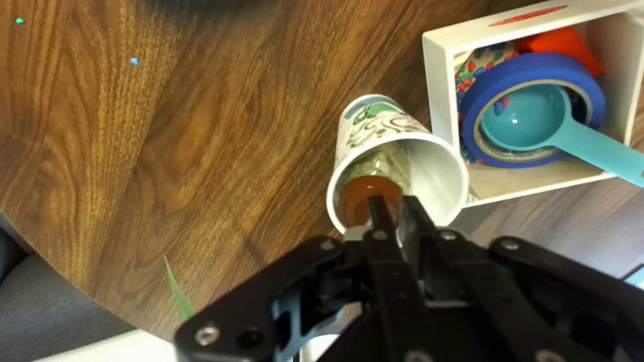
dist the spot at <365, 341> to the teal scoop @ <583, 139> in centimeters? Answer: roughly 27.8 centimeters
Would you say the teal scoop @ <583, 139> is behind the spot at <365, 341>, depth-wise, from the camera's view? True or false? Answer: true
How far off is the spot at <205, 178> from whoever took this picture in centimeters? Answer: 35.0 centimeters.
The spot at <227, 272> or the spot at <539, 87>, which one's closer? Answer: It looks like the spot at <539, 87> is nearer.
What is the distance between the camera and the spot at <346, 252> in centimeters? Answer: 12.6 centimeters or so.
From this vantage point, how far off is the spot at <322, 66> in centimeters? Answer: Roughly 30.0 centimeters from the viewpoint.
If I'm looking through this camera, how far away is the spot at <336, 266> in centimeters? Answer: I'd estimate 11.7 centimeters.
